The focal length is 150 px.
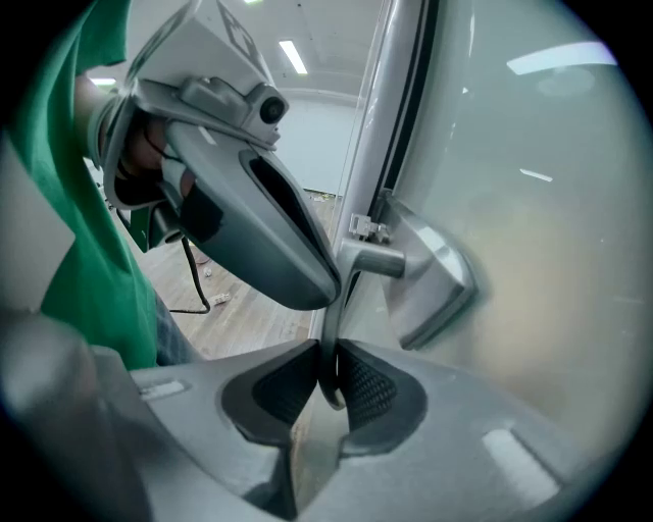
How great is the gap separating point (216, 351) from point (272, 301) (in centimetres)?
57.7

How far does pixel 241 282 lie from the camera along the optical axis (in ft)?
4.394

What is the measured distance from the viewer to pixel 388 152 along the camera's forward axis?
6.03 inches

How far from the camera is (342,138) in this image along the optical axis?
3417mm

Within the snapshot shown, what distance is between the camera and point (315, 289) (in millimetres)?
68

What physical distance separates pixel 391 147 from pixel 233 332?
1.282 metres

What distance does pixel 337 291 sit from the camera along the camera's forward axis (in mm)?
75

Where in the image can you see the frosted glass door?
(541, 205)

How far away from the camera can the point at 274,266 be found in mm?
61

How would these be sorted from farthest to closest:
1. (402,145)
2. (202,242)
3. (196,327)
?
(196,327), (402,145), (202,242)

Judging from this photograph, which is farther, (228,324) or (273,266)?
(228,324)

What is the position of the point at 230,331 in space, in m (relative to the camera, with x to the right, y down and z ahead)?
(-0.705, 0.513, 0.954)

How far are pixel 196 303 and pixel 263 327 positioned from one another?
684mm

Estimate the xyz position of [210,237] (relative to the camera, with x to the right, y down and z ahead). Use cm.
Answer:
(-4.8, -1.0, 5.4)

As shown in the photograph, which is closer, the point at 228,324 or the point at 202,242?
the point at 202,242

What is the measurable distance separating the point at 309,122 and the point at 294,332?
469.1 cm

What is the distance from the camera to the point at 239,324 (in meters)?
1.017

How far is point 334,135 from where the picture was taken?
3385 mm

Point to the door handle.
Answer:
(369, 262)
